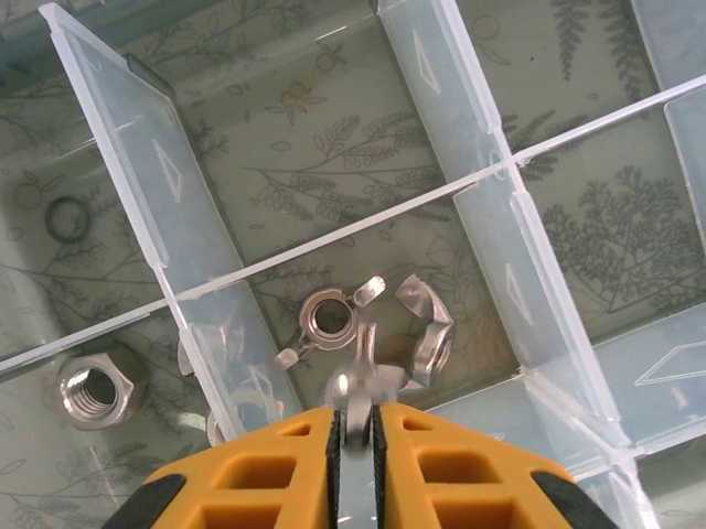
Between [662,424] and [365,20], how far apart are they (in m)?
0.136

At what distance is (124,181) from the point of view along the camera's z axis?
0.282ft

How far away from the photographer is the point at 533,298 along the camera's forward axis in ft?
0.327

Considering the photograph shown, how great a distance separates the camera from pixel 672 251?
14.1cm

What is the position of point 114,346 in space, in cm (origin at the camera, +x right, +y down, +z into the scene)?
(-7.9, 2.8, 14.6)

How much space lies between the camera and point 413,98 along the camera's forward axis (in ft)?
0.458

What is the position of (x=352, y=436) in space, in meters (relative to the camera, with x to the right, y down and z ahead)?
(0.001, 0.034, 0.086)

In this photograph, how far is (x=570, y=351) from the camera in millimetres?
89

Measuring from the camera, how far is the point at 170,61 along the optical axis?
0.460 ft

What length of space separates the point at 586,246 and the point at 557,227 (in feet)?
0.037

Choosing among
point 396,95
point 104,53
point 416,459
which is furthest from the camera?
point 396,95

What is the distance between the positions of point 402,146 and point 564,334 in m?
0.079

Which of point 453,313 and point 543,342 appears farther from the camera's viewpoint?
point 453,313

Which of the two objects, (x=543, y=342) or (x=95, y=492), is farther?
(x=95, y=492)

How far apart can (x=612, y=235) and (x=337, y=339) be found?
0.315ft

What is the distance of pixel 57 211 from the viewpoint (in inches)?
5.69

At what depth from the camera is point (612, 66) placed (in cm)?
13.7
